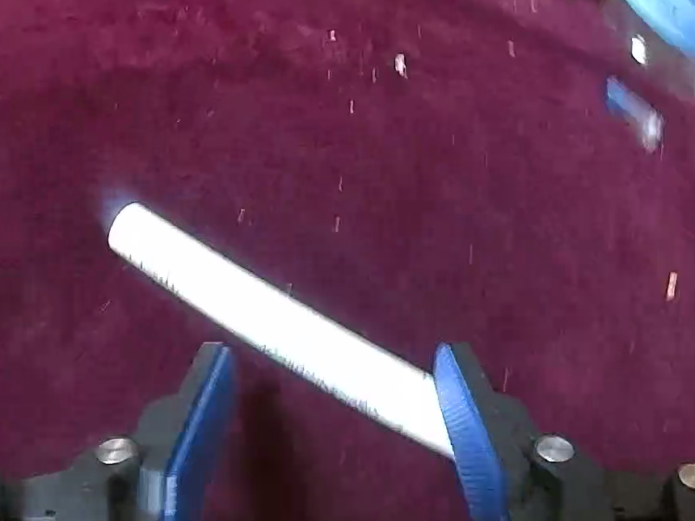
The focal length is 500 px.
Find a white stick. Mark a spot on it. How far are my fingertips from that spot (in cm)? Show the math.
Where the fingertips would meet: at (336, 362), depth ≈ 12.9 cm
White stick: at (368, 379), depth ≈ 13.0 cm
Forward = object depth − fingertip depth = 13.0 − 12.9 = 0.1 cm
Right of the fingertips ≈ 0.9 cm
Down from the fingertips ≈ 0.5 cm
Total distance = √(forward² + right² + down²) = √(0.1² + 0.9² + 0.5²) = 1.0 cm
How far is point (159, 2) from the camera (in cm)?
21.4
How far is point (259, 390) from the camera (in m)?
0.130
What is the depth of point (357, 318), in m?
0.143
